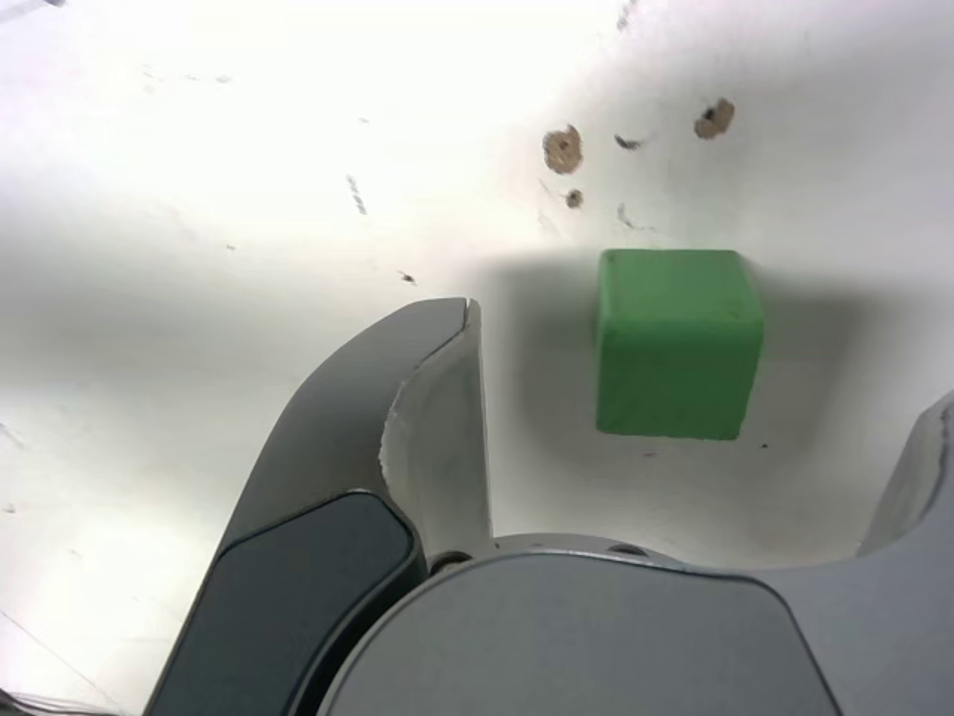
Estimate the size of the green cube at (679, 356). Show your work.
Real size ≈ 5.4 cm
Opposite edges: (678, 435), (682, 250)
Size in the image = √((682 − 678)² + (435 − 250)²) = 185 px
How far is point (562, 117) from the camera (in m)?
0.158
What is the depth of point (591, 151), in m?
0.162
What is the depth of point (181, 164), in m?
0.183
